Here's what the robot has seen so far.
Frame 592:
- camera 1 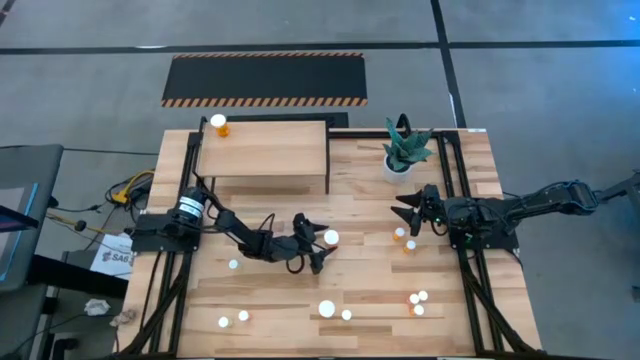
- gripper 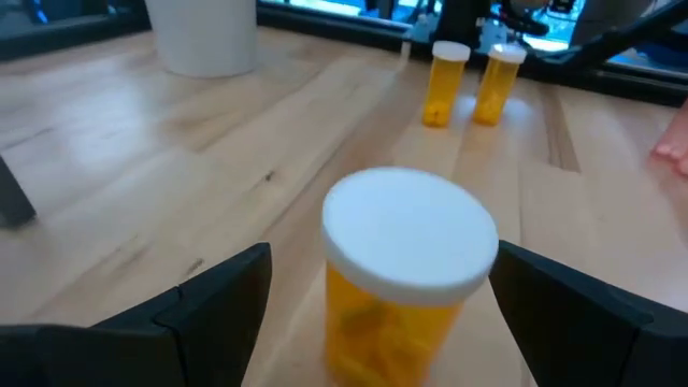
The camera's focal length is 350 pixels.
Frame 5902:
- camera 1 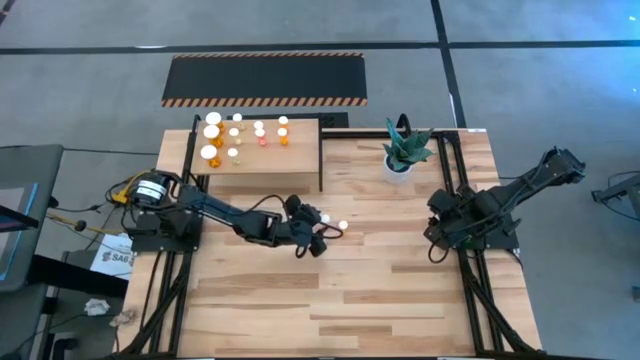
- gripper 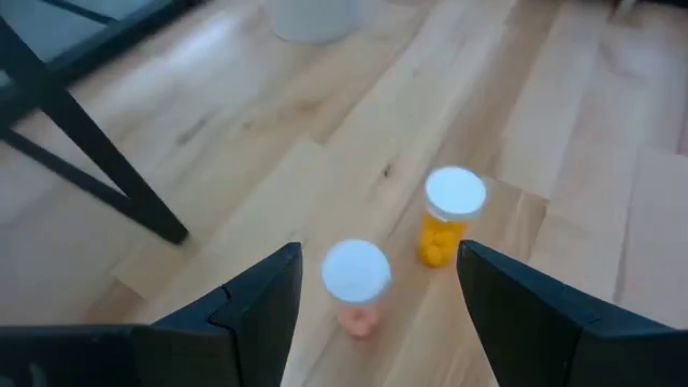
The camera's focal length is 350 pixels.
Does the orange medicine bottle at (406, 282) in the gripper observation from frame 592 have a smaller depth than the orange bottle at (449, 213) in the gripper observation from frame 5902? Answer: Yep
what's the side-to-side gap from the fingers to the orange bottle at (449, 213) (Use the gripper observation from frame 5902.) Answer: Right: 34 mm
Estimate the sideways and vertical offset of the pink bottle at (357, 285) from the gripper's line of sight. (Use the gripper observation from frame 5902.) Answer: Left: 6 mm, then down: 21 mm
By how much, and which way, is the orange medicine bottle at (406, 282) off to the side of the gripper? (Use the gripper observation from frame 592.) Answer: Right: 3 mm
